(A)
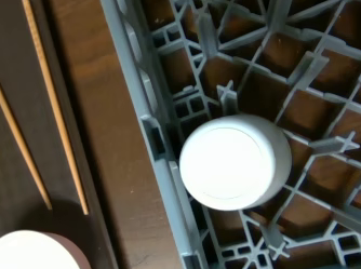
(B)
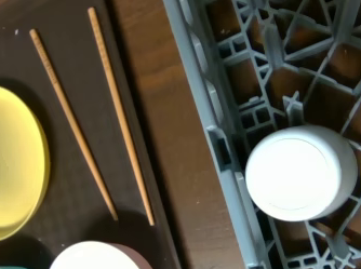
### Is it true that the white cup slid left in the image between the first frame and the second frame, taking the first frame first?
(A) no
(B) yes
(A) no

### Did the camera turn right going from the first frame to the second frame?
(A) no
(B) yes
(A) no

